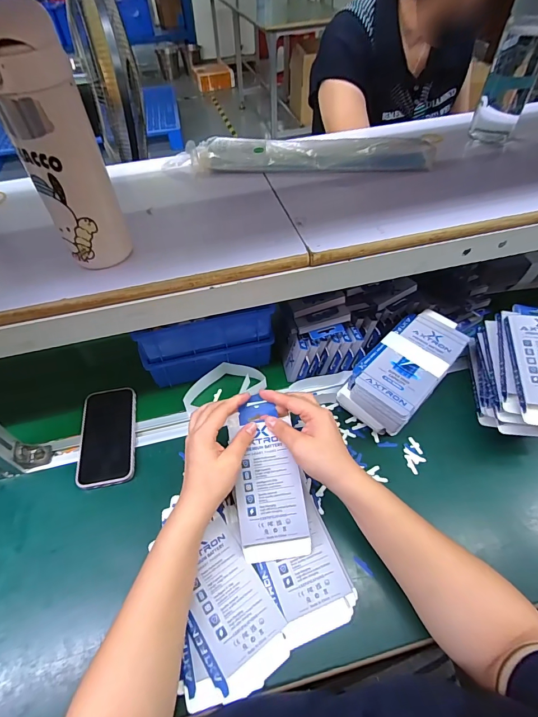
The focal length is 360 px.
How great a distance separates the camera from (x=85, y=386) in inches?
32.27

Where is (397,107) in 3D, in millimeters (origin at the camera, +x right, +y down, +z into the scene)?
(296, -579, 873)

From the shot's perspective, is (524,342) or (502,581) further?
(524,342)

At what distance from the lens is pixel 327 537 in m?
0.419

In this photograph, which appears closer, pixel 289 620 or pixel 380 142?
pixel 289 620

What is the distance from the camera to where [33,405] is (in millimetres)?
708

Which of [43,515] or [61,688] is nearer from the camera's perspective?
[61,688]

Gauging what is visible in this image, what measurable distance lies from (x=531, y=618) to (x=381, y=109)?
0.969 m

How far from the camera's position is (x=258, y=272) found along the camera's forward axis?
383mm

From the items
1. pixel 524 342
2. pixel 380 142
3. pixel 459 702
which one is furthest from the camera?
pixel 380 142

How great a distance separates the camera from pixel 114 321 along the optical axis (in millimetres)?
447

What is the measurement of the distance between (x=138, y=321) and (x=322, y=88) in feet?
2.405

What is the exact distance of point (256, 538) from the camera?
399mm

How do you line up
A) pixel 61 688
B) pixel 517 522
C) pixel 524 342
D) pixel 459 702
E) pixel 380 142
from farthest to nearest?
pixel 380 142 > pixel 524 342 > pixel 517 522 > pixel 61 688 > pixel 459 702

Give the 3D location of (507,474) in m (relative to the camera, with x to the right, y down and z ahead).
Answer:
(0.307, 0.151, 0.468)

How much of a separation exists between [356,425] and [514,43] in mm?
506

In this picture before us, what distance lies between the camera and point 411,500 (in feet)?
1.490

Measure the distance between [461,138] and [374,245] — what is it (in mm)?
317

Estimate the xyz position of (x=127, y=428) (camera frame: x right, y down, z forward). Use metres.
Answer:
(-0.200, 0.100, 0.499)

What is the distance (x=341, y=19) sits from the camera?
788 mm

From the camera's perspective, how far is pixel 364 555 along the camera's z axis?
0.410 metres

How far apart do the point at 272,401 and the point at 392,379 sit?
16.2 cm

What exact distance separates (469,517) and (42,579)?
50.9 cm
